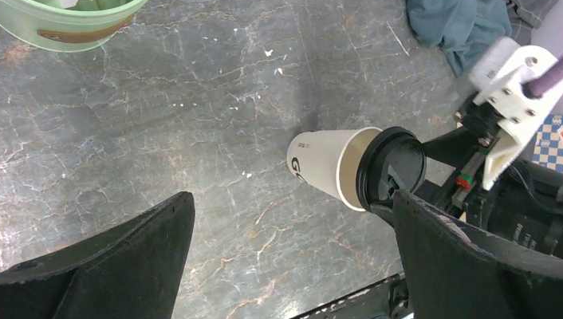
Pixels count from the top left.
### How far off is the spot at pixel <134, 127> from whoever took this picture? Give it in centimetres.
That's 33.3 cm.

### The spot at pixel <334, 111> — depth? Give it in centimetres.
Roughly 46.5 cm from the viewpoint.

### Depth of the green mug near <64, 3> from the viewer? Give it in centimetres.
The depth is 16.8 cm.

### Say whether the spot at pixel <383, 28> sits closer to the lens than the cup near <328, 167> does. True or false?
False

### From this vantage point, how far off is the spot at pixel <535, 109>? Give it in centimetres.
Roughly 15.9 cm from the viewpoint.

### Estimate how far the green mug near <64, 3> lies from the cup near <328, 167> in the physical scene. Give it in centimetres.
Approximately 24.8 cm.

